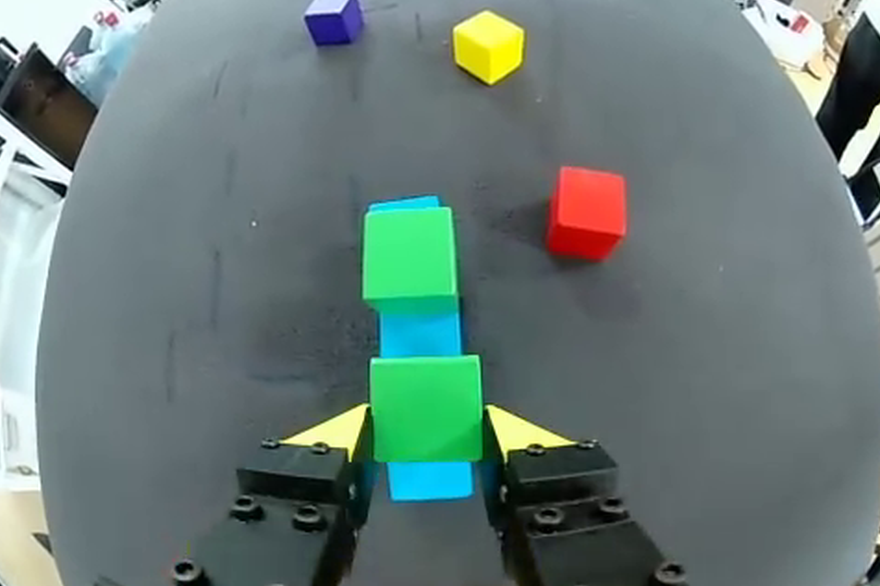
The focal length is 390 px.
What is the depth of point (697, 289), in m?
0.165
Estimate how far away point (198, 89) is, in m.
0.257
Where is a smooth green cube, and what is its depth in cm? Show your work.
Pixel: (426, 403)
Edges: (368, 409), (483, 409)
Span in the image = 483 - 368 = 115 px
Real span ≈ 3.2 cm
Distance from the camera = focal length · real span / span in the image = 390 · 3.2 / 115 = 10.9 cm
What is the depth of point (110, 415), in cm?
17.4
